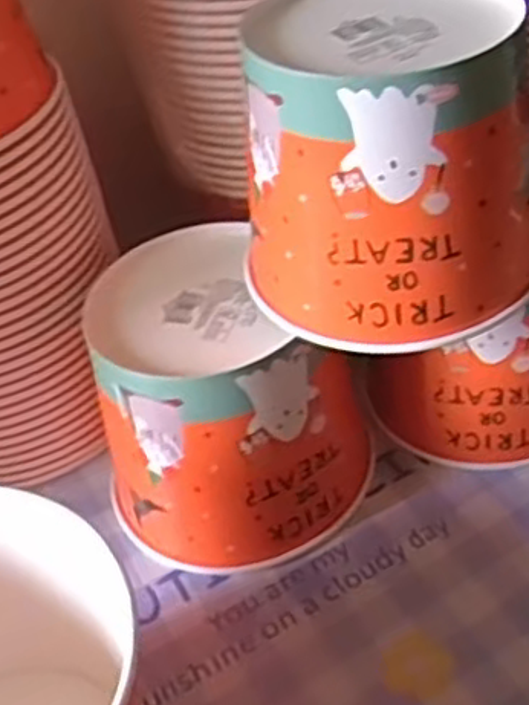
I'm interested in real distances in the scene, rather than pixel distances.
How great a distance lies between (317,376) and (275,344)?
3.9 cm

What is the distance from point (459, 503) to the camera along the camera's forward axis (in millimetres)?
540

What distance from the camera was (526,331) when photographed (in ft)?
1.63

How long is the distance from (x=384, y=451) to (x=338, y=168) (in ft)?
0.78

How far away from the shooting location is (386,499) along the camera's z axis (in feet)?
1.81

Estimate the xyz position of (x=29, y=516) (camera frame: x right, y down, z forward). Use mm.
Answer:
(-97, 67, 397)

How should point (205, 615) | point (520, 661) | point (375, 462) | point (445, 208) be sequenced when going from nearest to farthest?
point (445, 208)
point (520, 661)
point (205, 615)
point (375, 462)

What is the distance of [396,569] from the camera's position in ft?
1.69

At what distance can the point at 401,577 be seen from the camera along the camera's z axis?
0.51 m

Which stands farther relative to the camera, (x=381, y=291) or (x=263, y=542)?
(x=263, y=542)

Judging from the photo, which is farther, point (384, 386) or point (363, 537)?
point (384, 386)

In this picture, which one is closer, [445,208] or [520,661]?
[445,208]

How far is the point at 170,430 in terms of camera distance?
1.562 feet

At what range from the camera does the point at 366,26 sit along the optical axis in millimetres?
425

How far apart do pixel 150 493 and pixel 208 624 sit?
3.01 inches

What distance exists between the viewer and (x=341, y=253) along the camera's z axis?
41.6 centimetres

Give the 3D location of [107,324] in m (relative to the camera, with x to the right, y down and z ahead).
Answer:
(-0.083, -0.015, 0.495)

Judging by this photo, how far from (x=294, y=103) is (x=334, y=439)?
8.05 inches

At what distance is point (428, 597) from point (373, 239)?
206 mm

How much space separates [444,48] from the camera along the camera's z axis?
39.1 cm

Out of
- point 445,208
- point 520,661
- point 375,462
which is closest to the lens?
point 445,208

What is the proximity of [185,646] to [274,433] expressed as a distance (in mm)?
123

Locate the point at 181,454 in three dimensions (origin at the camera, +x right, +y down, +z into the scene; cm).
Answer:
(-4.2, 5.2, 48.2)
